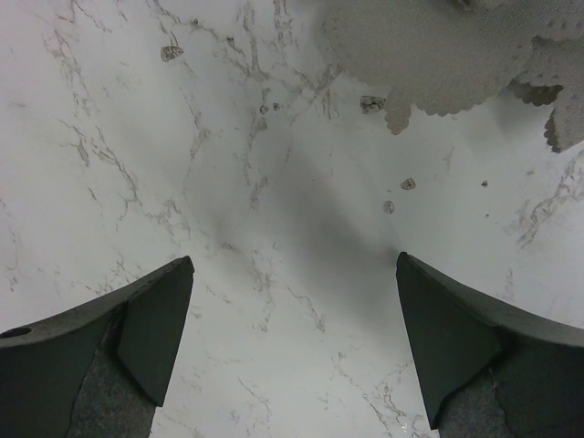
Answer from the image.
i need the depth for the point at (495, 152)
Give it in mm. Format: JSON Answer: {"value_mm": 127}
How far is the point at (333, 231) beyond the point at (468, 30) as seen from the camera? Give it in mm. Format: JSON Answer: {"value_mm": 52}
The point at (60, 421) and the point at (323, 67): which is further from the camera? Format: JSON Answer: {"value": "point at (323, 67)"}
distance from camera to the point at (316, 193)? Give it in mm. Format: JSON Answer: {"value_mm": 152}
What's the range from the camera to the point at (228, 277)? Give it in mm. Format: JSON Answer: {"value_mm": 182}
